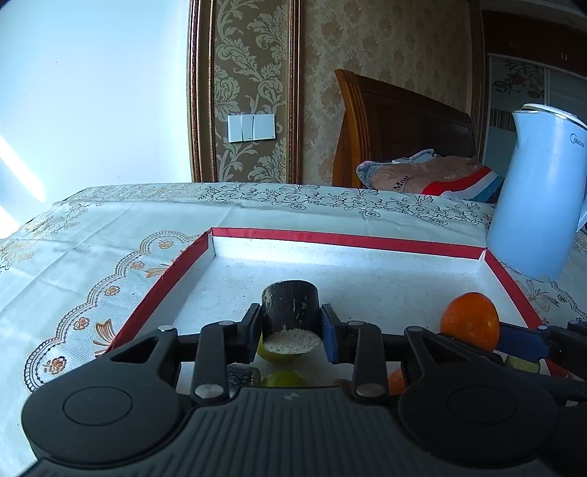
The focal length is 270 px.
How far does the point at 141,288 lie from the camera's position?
0.247m

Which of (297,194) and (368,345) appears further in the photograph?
(297,194)

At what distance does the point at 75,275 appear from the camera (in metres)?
0.252

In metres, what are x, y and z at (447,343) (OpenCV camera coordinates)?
(0.053, 0.034, 0.079)

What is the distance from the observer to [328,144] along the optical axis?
1.137 meters

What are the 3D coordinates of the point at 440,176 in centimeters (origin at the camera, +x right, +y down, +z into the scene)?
(66.5, -30.2, 107.4)

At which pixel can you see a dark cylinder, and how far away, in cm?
(289,306), 13.7 cm

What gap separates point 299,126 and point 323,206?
0.631m

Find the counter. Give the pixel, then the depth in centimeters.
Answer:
[110,234], 34.6 centimeters

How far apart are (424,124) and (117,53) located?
1574 mm

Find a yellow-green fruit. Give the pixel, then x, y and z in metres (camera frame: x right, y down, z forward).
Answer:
(282, 378), at (-0.005, 0.072, 0.135)

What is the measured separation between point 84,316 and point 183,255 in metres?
0.120

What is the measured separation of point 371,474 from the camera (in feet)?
0.115

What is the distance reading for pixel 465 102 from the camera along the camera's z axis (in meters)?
1.925

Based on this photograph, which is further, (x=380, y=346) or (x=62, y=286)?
(x=62, y=286)

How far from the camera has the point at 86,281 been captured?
0.246 meters

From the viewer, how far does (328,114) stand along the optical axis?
107.5 centimetres

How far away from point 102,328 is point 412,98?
1683 mm

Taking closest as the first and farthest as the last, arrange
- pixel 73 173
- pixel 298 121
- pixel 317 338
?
pixel 317 338
pixel 73 173
pixel 298 121

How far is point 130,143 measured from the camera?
68.6 cm
